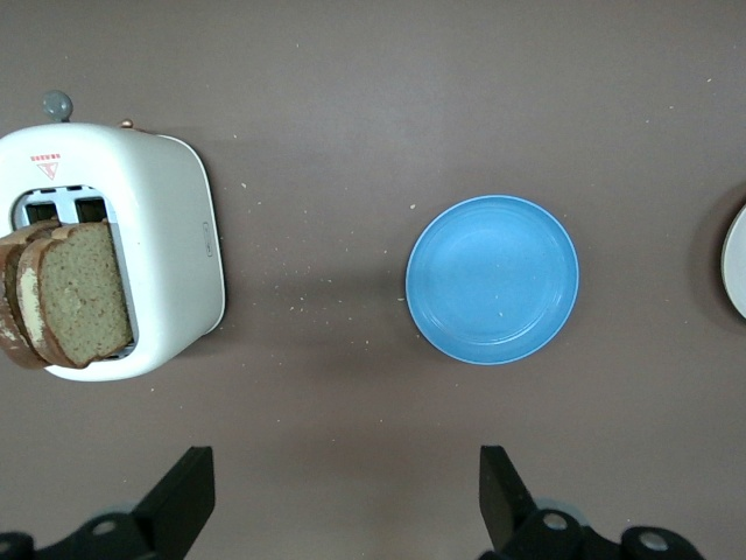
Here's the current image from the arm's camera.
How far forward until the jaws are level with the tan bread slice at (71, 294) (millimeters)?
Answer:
176 mm.
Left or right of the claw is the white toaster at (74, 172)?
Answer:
Left.
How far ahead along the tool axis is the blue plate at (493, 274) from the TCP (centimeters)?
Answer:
38 cm.
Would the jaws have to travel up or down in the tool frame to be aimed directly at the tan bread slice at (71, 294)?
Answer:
Up.
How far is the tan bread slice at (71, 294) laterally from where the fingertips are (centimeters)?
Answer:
Left: 22 cm.
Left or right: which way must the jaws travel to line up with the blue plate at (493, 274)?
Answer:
Right.
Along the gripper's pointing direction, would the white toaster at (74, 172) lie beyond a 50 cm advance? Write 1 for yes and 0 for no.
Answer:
0
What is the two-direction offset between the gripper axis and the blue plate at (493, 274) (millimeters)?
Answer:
Right: 148 mm; up: 42 mm.
